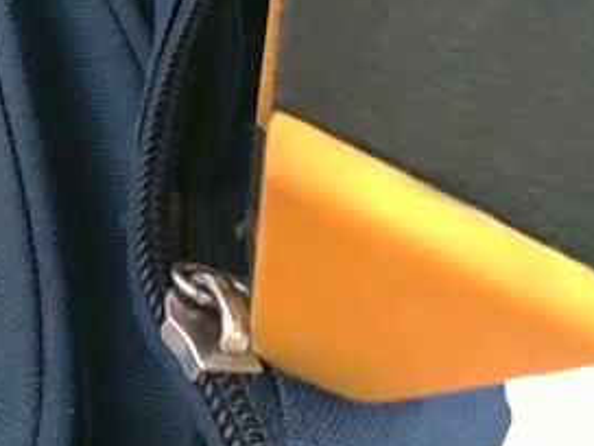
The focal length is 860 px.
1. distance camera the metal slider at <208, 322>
98 mm
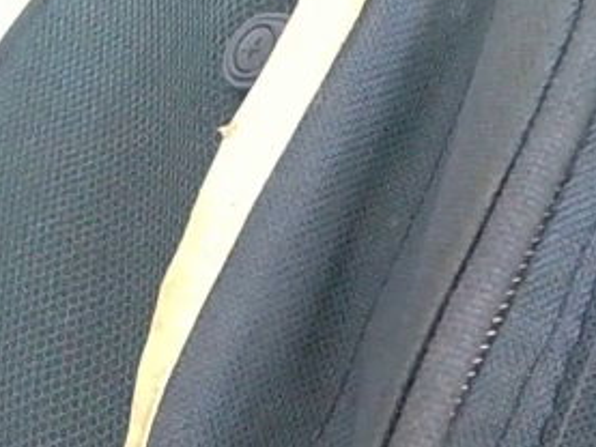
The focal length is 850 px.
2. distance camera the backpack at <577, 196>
96 mm
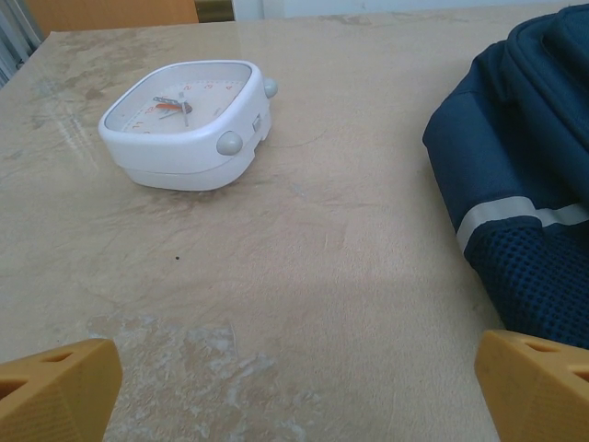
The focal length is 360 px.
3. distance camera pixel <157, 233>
205 mm
